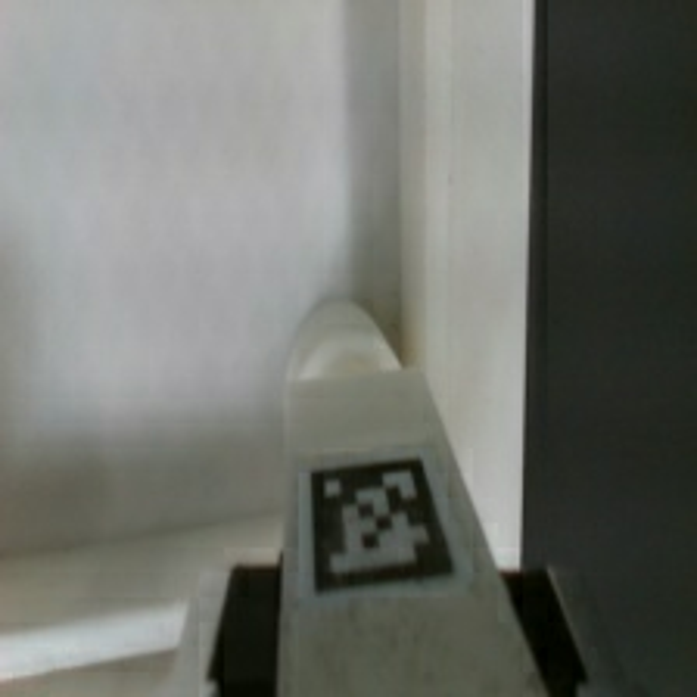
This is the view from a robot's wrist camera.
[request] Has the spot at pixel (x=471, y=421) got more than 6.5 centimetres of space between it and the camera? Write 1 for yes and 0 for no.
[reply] 1
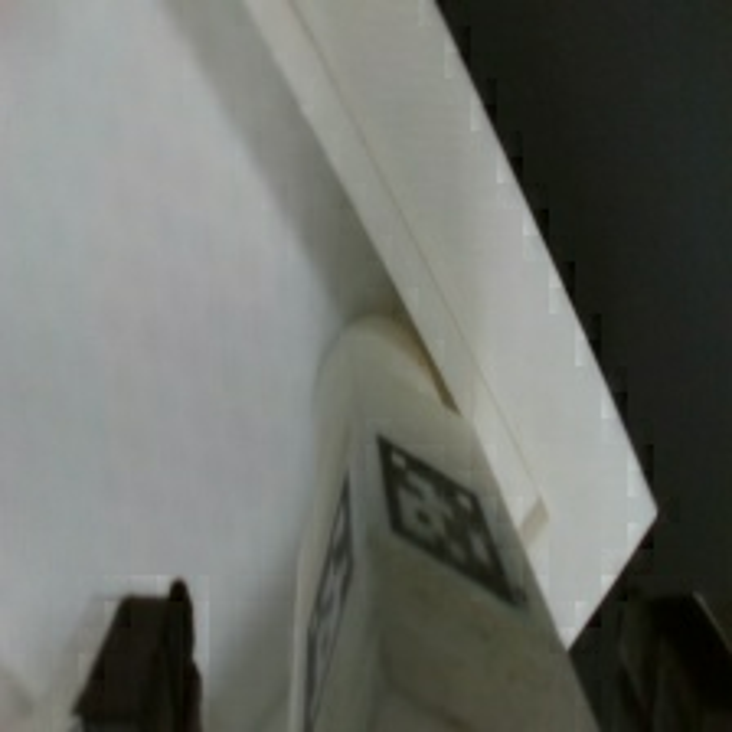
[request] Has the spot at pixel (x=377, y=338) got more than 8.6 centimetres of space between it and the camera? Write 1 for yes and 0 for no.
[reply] 1
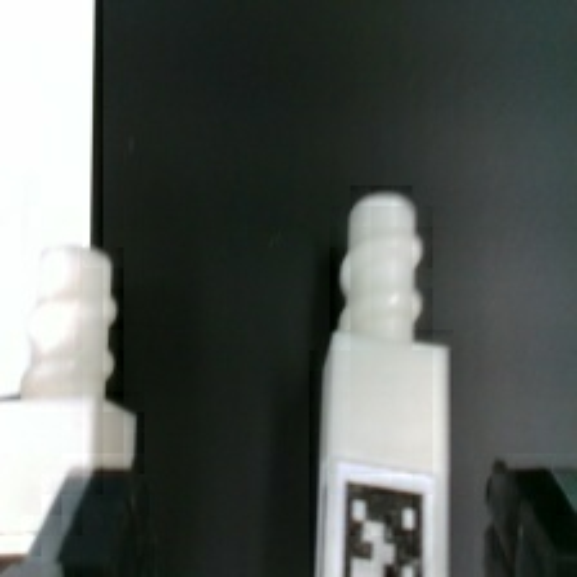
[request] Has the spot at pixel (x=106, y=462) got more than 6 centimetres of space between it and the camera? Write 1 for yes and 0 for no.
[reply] 1
